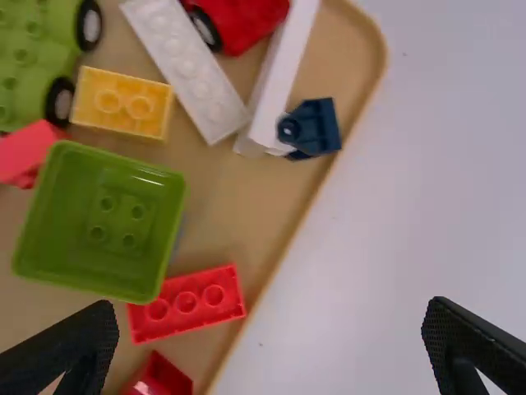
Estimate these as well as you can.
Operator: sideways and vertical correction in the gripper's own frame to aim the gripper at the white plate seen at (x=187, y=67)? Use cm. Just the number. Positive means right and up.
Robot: -5.0, 6.0
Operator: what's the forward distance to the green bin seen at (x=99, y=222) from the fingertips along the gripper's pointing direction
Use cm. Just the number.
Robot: 6.8
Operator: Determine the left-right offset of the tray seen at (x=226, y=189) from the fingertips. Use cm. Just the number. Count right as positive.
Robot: -2.8
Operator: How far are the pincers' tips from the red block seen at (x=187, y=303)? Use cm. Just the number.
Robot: 10.6
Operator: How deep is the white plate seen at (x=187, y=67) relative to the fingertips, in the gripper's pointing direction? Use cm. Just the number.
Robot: 13.8
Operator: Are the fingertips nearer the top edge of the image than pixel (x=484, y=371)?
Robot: yep
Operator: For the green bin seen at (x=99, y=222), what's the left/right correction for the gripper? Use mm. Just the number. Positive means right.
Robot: -86
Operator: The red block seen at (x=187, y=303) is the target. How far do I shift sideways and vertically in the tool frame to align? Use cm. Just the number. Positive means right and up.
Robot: -4.8, -6.2
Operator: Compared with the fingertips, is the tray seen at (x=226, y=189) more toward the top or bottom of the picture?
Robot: top
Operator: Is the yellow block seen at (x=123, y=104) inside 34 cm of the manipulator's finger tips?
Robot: yep
